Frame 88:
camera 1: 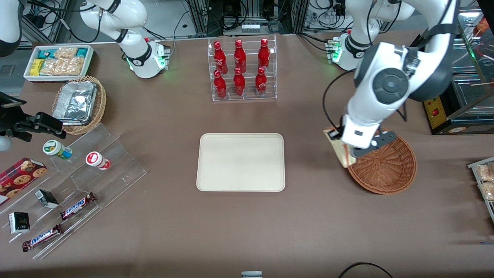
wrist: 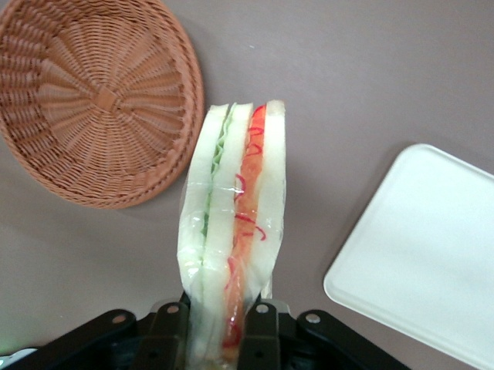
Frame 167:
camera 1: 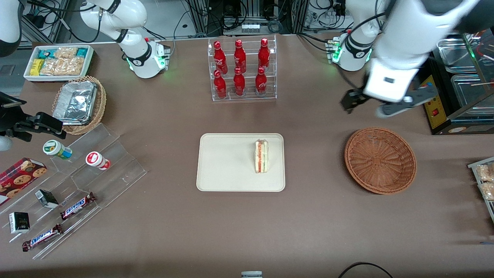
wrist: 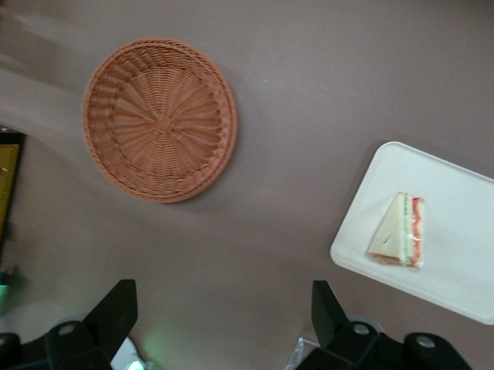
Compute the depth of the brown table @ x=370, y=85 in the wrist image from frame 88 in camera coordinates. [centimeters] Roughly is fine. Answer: It's about 39 cm away.
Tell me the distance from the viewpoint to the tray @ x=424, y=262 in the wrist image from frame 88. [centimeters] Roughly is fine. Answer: About 44 cm from the camera.
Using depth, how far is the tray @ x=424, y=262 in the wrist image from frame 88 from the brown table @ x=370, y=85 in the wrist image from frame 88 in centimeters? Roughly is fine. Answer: About 27 cm.
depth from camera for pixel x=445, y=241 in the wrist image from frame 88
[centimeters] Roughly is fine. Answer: Somewhere near 43 cm.
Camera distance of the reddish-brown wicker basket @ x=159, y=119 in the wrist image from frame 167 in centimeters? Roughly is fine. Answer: About 58 cm.
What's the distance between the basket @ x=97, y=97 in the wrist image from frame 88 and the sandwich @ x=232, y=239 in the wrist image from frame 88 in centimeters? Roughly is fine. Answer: Best guess: 38 cm.
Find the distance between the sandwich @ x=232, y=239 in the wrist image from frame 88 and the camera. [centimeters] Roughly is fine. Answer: 14 cm from the camera.
